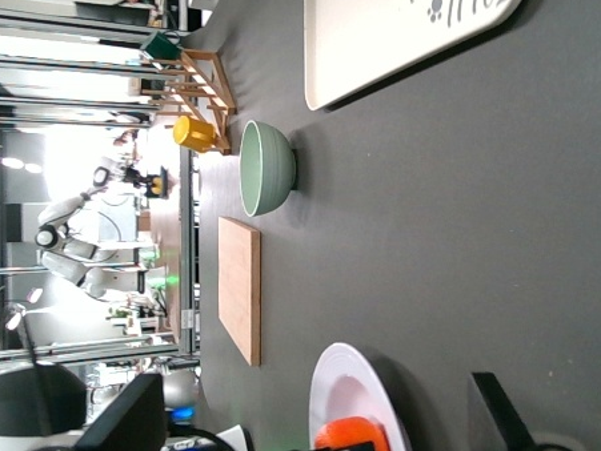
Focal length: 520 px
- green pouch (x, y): no green pouch in this image
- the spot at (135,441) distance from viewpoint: 138mm
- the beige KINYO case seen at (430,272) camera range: beige KINYO case not visible
